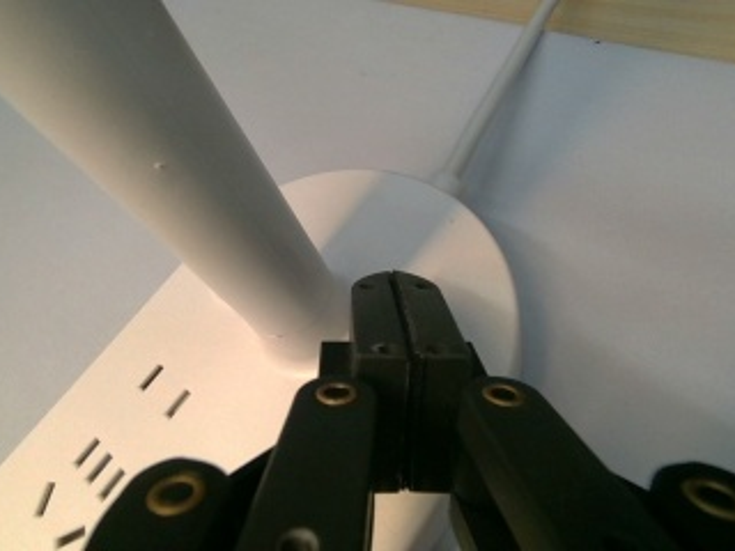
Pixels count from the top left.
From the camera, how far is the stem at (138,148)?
That's 6.4 cm.
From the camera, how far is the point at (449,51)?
That's 20.8 cm.
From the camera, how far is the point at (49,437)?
That's 13.2 cm.
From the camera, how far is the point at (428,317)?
That's 8.3 cm.
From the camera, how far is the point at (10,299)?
That's 20.8 cm.
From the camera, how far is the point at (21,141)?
That's 27.0 cm.
